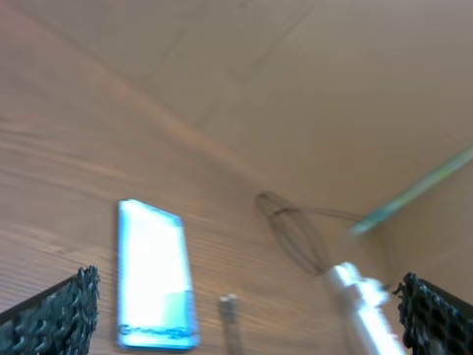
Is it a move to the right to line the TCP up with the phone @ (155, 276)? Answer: No
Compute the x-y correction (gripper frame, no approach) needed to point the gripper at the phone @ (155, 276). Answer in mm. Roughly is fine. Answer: You'd move 94 mm left and 150 mm down.
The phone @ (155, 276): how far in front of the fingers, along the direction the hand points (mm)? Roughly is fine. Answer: Looks like 166 mm.
